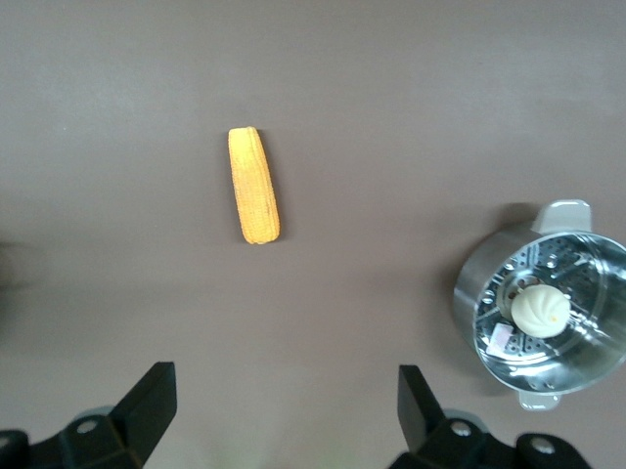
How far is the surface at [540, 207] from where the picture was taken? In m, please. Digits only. 0.543
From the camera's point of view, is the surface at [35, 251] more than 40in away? No.
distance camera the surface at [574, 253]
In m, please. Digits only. 0.555
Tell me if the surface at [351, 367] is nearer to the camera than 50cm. No.
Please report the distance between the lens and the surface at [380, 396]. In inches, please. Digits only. 24.3
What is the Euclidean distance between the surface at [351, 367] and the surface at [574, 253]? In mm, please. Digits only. 378
